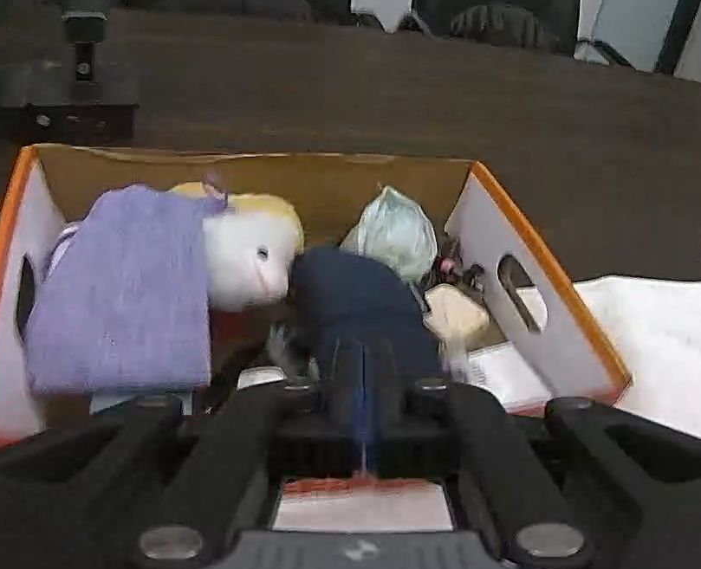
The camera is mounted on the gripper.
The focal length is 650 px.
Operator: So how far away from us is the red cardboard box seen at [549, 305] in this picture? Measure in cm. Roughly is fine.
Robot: 39 centimeters
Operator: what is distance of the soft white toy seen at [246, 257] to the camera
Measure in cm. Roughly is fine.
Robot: 32 centimeters
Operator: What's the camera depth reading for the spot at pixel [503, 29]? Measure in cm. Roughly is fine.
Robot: 151 centimeters
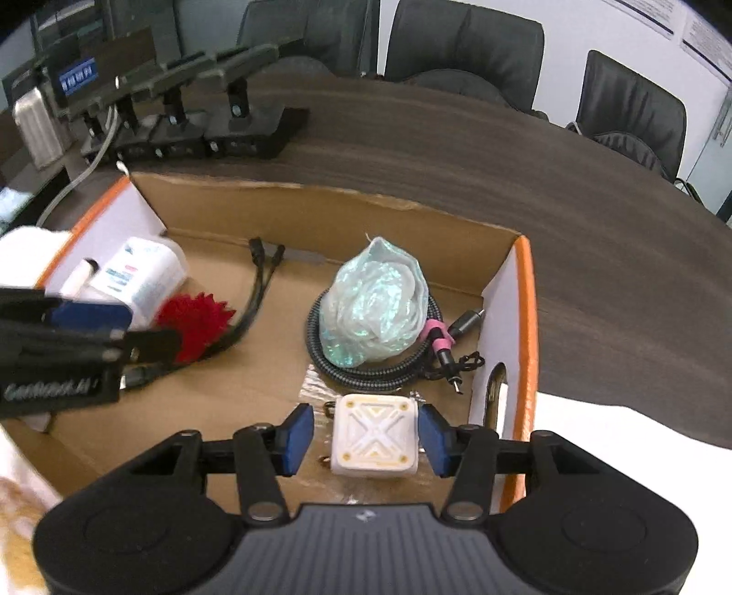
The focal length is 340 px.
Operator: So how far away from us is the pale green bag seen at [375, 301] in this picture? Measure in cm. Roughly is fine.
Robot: 18 centimeters
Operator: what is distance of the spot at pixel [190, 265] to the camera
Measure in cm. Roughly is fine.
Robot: 25 centimeters
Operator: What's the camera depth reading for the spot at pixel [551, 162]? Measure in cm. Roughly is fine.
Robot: 39 centimeters
